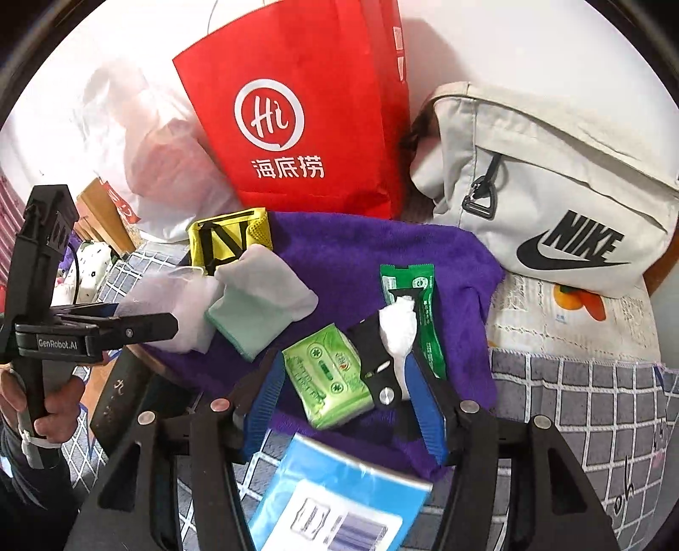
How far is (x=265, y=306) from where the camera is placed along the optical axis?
9.08 inches

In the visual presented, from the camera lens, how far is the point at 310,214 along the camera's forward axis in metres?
0.286

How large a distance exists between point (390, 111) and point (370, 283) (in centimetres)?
17.0

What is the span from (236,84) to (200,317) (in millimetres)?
239

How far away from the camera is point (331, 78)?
0.164 metres

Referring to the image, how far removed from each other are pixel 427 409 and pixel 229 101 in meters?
0.308

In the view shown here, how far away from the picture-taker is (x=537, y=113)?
13.3 centimetres

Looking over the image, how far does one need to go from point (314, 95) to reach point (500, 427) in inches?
10.05

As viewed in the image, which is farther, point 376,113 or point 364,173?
point 364,173

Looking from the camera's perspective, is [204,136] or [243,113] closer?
[243,113]

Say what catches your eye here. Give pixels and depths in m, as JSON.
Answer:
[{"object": "yellow pouch", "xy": [231, 240], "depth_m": 0.285}, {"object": "blue packet", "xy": [340, 500], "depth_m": 0.109}, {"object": "red paper bag", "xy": [306, 123], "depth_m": 0.209}, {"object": "grey Nike bag", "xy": [552, 191], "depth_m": 0.159}, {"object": "green tissue pack", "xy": [329, 377], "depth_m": 0.187}, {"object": "green wet-wipe sachet", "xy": [430, 321], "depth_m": 0.215}]

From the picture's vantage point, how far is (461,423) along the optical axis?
0.069 m

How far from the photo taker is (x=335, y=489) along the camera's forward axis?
0.372ft

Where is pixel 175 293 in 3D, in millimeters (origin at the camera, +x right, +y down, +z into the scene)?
(-183, 6, 239)

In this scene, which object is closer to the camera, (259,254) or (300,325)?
(259,254)

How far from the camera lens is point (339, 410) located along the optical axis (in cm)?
17.2

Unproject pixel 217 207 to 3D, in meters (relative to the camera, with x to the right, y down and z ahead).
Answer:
(-0.190, -0.122, 0.345)

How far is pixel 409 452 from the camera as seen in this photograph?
0.140 m
